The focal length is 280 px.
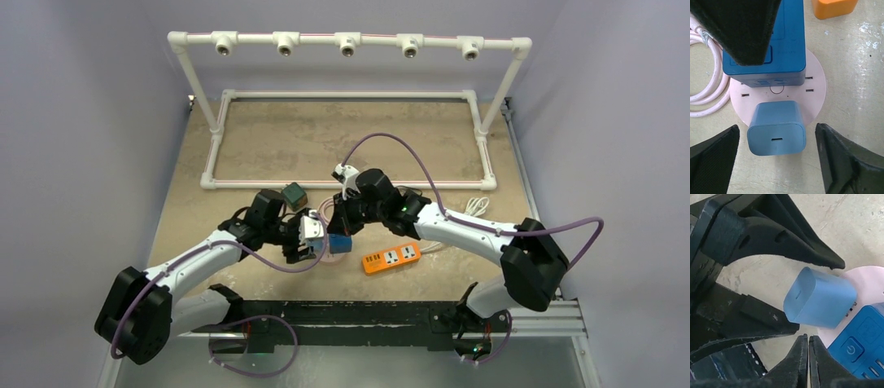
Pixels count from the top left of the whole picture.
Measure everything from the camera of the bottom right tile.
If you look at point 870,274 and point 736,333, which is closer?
point 736,333

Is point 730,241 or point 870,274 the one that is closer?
point 730,241

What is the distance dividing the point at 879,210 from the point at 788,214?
0.357 ft

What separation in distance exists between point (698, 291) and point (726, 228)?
0.087 m

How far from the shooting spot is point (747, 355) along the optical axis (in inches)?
13.59

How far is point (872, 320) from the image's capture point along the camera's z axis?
0.163 metres

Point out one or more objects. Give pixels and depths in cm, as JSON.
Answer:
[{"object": "light blue plug", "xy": [821, 297], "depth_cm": 20.0}]

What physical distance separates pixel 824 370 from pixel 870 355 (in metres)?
0.083

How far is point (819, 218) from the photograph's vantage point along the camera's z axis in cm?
28.9

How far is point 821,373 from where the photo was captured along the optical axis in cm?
8.8

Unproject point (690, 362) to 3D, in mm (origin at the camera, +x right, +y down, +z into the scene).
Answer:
(-59, 44, 175)

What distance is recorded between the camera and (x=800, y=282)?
205mm

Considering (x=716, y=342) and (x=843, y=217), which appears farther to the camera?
(x=843, y=217)

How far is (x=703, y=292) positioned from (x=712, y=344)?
0.139 ft

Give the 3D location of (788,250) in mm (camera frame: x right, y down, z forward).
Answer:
(2, -24, 160)

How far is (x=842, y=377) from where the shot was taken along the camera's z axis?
0.275ft

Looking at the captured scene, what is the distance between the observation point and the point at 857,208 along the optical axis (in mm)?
263

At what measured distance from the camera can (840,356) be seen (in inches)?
6.94
